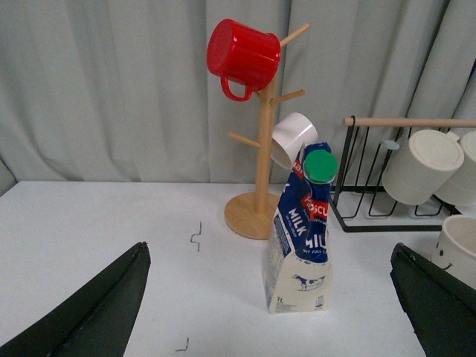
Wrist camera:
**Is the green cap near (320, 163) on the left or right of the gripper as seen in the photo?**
The answer is right.

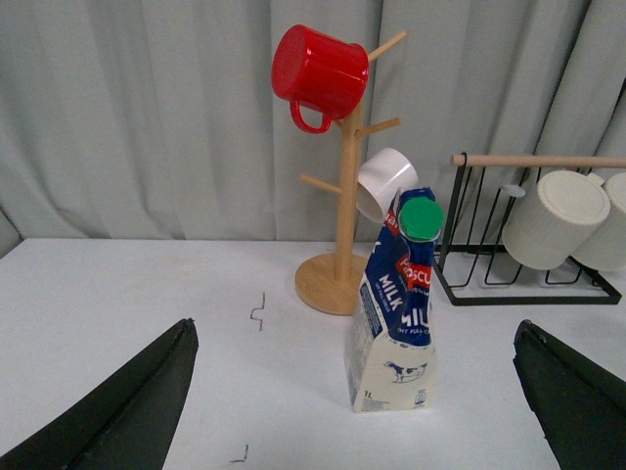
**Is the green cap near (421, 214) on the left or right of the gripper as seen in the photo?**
The answer is right.

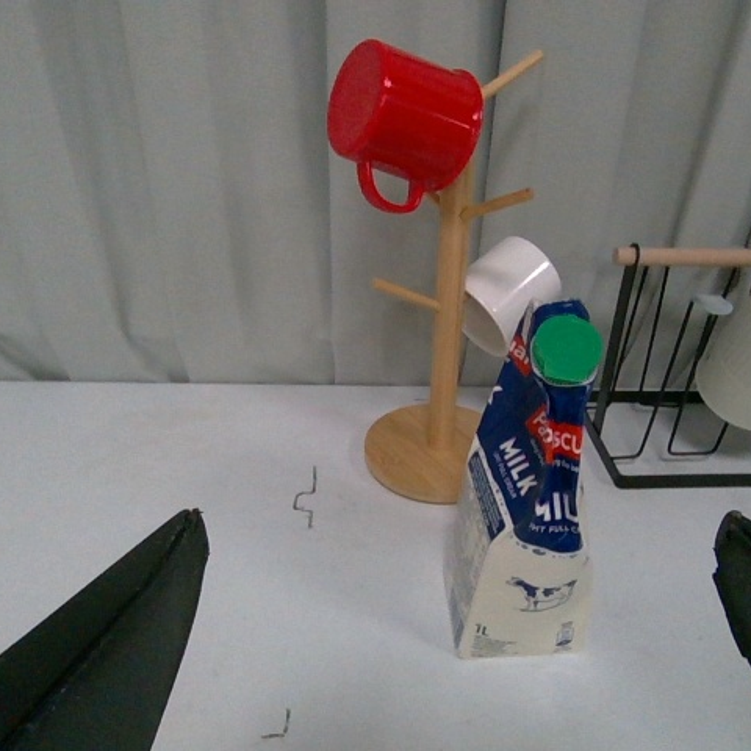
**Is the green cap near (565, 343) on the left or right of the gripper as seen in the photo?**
The answer is right.

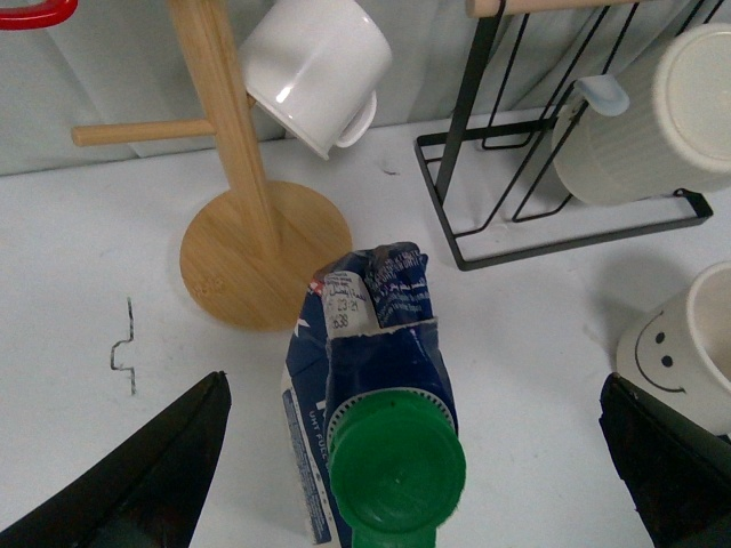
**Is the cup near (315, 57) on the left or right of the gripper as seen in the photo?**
The answer is left.

